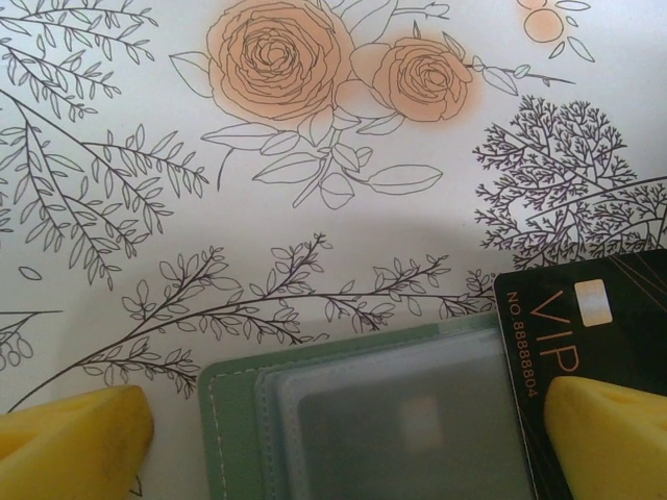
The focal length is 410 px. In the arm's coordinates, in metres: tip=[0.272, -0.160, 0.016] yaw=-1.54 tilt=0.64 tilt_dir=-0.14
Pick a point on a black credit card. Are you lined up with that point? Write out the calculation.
Black credit card: at (589, 318)
Where the gripper would land if lowered vertically: (344, 399)
Error right in the image ≈ 0.059 m
Error up in the image ≈ 0.018 m
Image right, in the arm's axes = (cos(yaw), sin(yaw)) = (cos(-1.54), sin(-1.54)) = (0.031, -1.000)
Image up, in the arm's axes = (-sin(yaw), cos(yaw)) = (1.000, 0.031)
Move = error right * image right + error up * image up = 0.059 * (0.031, -1.000) + 0.018 * (1.000, 0.031) = (0.020, -0.058) m
New position = tip + move = (0.272, -0.160) + (0.020, -0.058) = (0.292, -0.218) m
Length of the move = sqrt(0.020^2 + (-0.058)^2) = 0.061 m
Lined up (within 0.02 m)? 0.061 >= 0.02, so no
